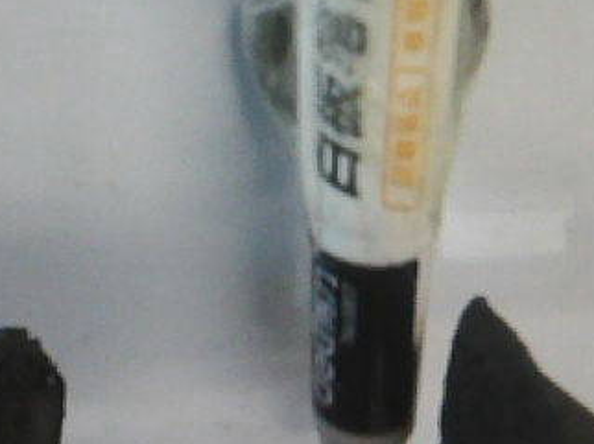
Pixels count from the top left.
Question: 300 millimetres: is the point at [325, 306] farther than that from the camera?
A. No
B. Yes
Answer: A

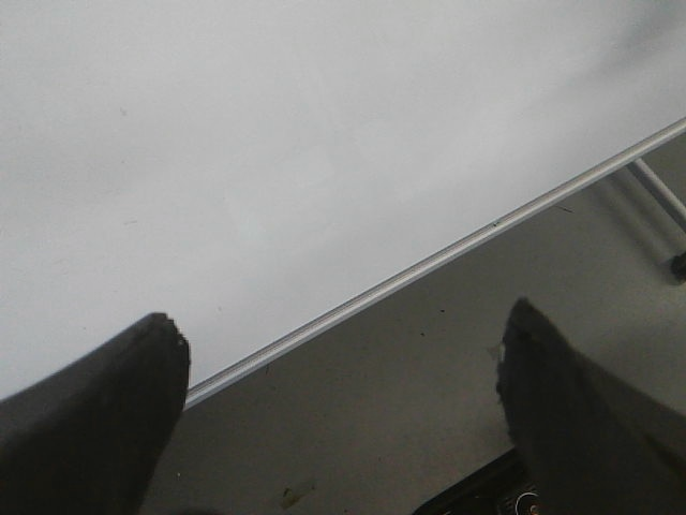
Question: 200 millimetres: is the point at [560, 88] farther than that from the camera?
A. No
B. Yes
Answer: B

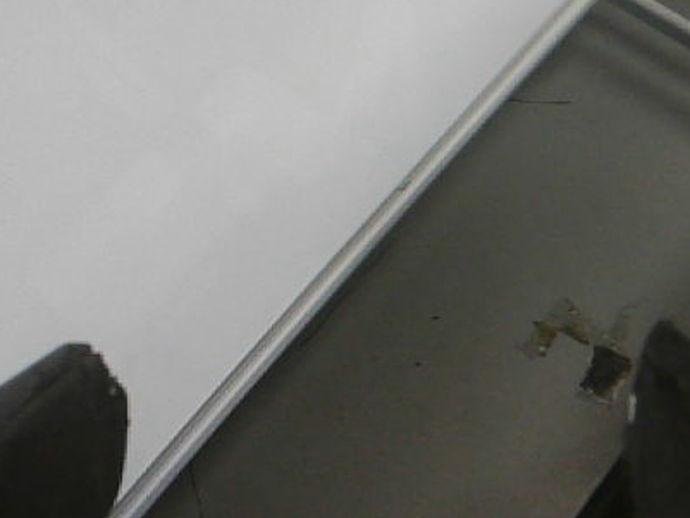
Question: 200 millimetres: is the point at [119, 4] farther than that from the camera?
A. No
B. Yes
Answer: B

